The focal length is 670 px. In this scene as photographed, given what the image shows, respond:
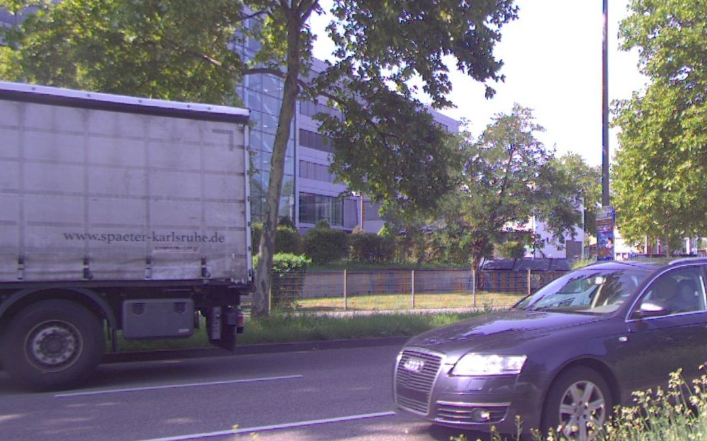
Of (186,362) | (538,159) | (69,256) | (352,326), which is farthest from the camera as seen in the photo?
(538,159)

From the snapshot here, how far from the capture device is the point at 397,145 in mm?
15540

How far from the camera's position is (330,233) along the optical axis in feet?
112

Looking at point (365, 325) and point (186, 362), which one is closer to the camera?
point (186, 362)

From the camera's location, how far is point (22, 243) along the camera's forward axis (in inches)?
334

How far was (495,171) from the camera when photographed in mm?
31916

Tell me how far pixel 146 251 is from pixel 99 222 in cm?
62

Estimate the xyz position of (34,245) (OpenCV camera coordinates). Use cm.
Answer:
(-366, 30, 857)

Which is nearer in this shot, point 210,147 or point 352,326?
point 210,147

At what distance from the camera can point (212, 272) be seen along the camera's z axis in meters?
9.23

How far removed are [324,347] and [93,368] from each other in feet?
11.9

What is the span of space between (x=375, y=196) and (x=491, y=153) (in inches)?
554

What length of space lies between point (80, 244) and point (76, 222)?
10.3 inches

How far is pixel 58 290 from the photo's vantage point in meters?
9.10

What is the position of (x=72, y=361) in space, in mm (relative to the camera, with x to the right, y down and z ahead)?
(-3291, 1636, 8618)

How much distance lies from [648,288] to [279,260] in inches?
682

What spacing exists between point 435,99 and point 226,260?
674 cm

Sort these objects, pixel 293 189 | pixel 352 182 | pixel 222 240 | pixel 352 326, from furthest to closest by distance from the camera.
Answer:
1. pixel 293 189
2. pixel 352 182
3. pixel 352 326
4. pixel 222 240

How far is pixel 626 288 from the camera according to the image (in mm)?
6997

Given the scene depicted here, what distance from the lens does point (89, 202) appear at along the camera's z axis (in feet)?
28.7

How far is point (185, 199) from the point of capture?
9.13m

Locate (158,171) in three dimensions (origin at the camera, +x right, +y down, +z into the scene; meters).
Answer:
(-2.41, -0.59, 9.07)
